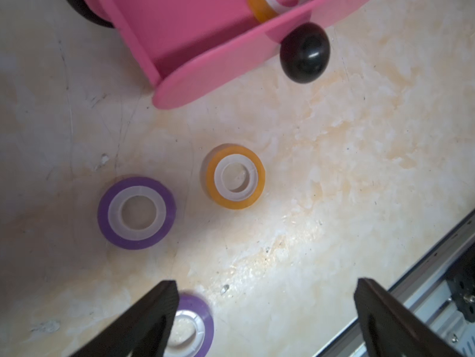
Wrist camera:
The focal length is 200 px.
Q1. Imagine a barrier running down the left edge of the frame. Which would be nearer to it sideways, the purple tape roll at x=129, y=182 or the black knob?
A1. The purple tape roll

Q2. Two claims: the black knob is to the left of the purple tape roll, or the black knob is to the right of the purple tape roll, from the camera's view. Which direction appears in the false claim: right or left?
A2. Left

